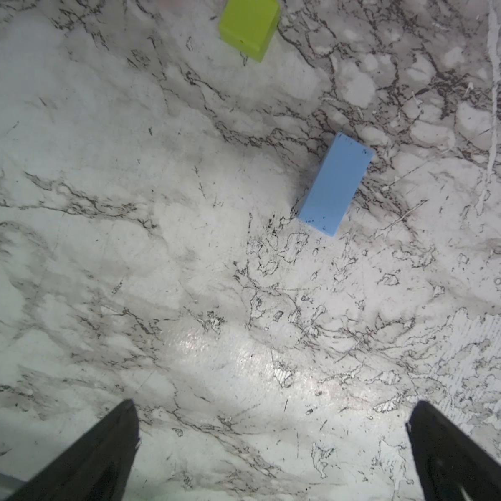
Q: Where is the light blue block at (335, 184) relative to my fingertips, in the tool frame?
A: Right: 0.045 metres; up: 0.043 metres; forward: 0.131 metres
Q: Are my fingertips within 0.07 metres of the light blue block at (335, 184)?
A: Nope
